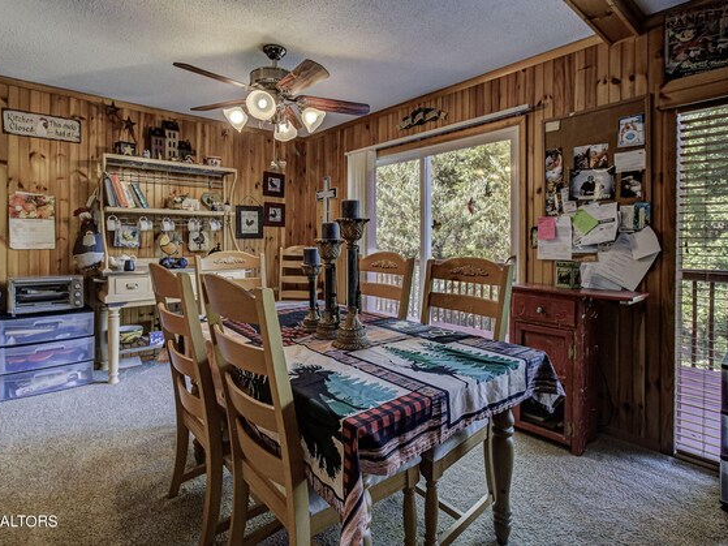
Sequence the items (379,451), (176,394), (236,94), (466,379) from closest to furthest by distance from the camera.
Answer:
(379,451) → (466,379) → (176,394) → (236,94)

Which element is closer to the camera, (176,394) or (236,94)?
(176,394)

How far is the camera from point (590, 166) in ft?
8.19

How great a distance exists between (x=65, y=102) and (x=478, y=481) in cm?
418

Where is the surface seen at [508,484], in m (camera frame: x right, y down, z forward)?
(0.52, 0.76, 1.50)

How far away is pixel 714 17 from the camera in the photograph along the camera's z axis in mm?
2059

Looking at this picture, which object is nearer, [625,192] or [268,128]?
[625,192]

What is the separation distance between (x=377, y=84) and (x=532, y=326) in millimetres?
2137

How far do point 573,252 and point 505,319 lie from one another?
1142mm

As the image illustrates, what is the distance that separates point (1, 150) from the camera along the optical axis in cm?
321

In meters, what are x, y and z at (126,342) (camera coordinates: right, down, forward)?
(-2.07, 0.60, 3.59)

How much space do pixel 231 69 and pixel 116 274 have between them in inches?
71.3

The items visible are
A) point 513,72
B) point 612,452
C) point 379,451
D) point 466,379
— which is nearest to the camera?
point 379,451

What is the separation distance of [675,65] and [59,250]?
450cm

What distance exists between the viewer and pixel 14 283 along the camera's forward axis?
116 inches

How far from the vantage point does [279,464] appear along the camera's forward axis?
3.55ft

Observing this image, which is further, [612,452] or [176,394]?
[612,452]

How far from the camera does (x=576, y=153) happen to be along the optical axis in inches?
101

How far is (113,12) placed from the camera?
7.29 ft

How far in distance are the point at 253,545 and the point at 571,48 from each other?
306cm

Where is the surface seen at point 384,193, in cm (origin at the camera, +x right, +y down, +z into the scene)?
(20, -77, 399)

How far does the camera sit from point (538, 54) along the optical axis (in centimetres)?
270

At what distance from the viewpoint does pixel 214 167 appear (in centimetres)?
404
